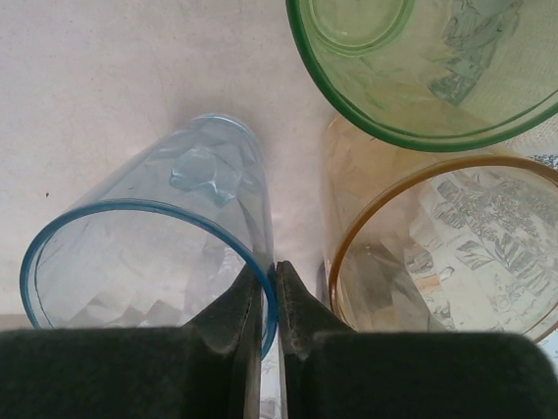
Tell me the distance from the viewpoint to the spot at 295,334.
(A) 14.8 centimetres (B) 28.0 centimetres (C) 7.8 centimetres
(C) 7.8 centimetres
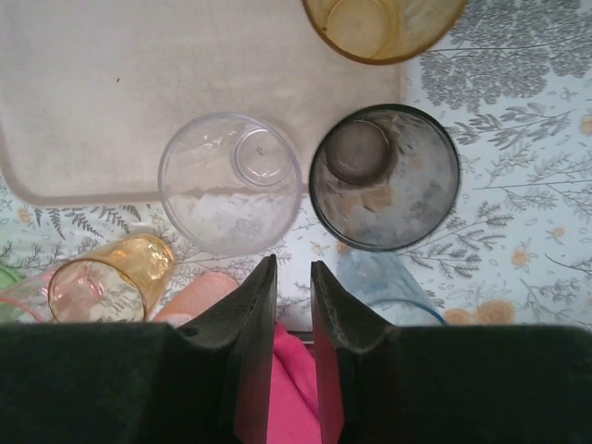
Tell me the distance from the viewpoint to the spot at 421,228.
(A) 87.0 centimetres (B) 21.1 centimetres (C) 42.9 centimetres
(B) 21.1 centimetres
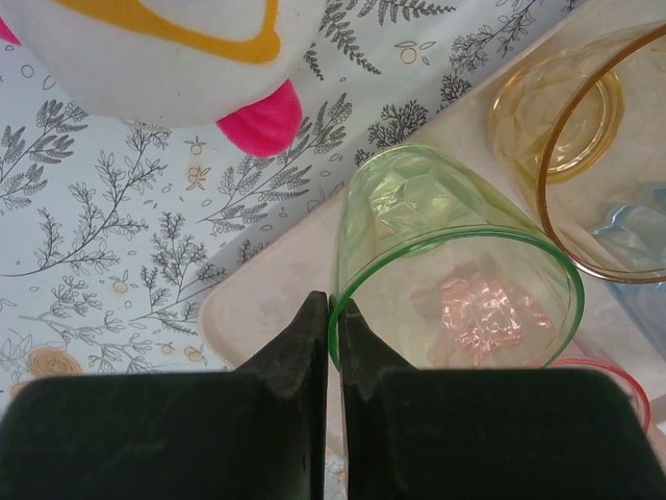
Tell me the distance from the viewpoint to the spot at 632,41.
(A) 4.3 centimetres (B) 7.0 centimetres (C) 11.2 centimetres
(C) 11.2 centimetres
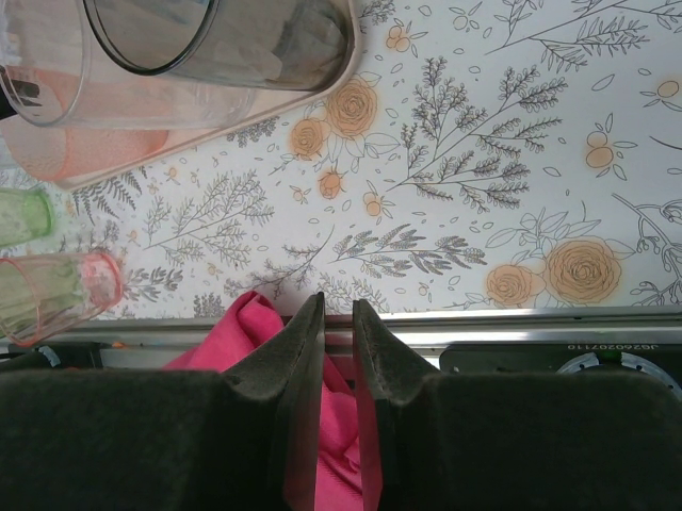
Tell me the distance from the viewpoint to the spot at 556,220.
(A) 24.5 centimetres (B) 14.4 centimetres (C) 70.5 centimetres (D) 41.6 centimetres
(A) 24.5 centimetres
